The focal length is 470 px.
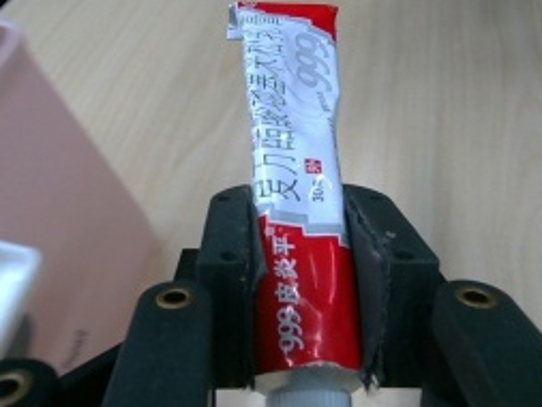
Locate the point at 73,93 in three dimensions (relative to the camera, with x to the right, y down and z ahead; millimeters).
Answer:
(-158, -89, 364)

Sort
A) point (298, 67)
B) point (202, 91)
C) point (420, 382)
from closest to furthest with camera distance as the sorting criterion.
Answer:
point (420, 382)
point (298, 67)
point (202, 91)

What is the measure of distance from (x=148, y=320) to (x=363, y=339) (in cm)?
4.1

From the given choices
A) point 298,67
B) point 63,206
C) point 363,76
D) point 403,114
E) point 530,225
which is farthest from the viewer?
point 363,76

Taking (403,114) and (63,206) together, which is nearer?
(63,206)

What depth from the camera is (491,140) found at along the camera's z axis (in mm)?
235

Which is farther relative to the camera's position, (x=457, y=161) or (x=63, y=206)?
(x=457, y=161)

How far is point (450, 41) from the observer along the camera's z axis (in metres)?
0.29

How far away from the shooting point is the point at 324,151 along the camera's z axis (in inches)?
4.07

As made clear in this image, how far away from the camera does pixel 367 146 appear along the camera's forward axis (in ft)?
0.83

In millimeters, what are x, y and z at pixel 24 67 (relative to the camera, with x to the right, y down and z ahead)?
(-85, -47, 155)

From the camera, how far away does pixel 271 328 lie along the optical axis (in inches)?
3.33

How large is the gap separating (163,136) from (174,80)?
0.200 ft

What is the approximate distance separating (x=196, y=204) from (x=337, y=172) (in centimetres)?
16.3

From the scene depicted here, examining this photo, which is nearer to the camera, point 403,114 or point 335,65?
point 335,65

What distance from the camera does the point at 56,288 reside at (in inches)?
6.63

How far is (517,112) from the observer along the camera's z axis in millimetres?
242

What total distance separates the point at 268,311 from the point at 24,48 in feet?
0.43

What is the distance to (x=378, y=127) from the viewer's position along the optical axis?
0.853 feet

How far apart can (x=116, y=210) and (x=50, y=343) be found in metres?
0.06

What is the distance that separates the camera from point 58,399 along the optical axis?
60 millimetres

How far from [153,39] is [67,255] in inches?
10.49

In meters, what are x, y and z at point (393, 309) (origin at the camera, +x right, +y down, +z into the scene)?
(0.020, 0.017, 0.078)
